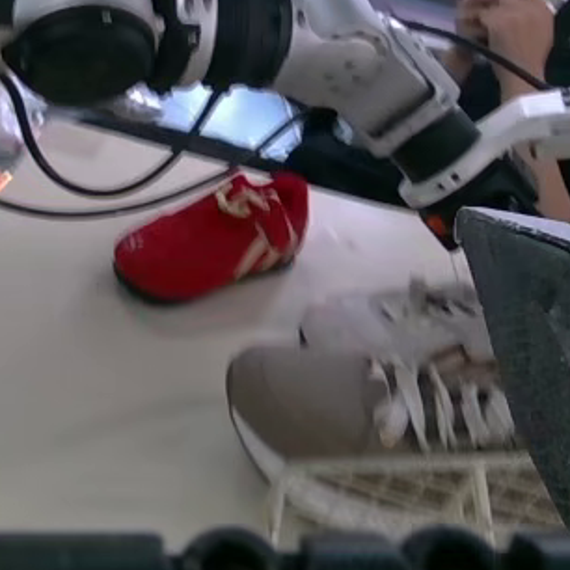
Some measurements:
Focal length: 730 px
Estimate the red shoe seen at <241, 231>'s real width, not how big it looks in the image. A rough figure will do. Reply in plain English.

The true width of the red shoe seen at <241, 231> is 7 cm.

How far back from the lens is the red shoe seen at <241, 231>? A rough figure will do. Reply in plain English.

The red shoe seen at <241, 231> appears at a camera distance of 52 cm.

